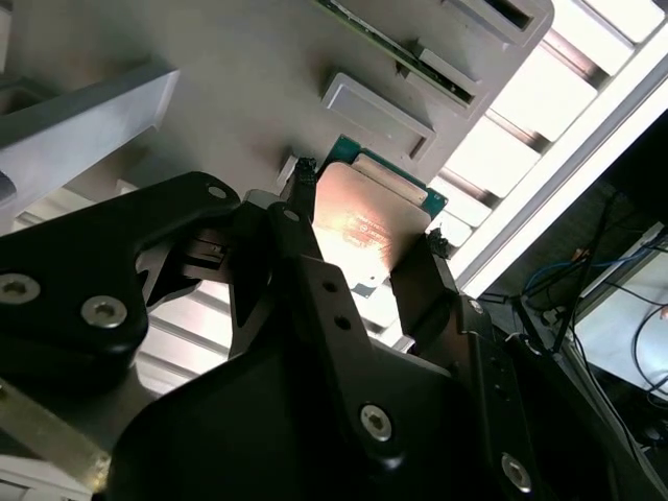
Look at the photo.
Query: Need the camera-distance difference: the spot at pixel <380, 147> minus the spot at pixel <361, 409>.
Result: 15.4 cm.
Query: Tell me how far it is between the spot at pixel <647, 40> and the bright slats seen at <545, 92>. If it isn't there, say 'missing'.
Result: 4.9 cm.
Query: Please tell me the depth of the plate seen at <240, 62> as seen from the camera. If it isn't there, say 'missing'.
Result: 20.1 cm.
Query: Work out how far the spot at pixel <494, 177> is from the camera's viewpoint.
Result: 23.7 cm.
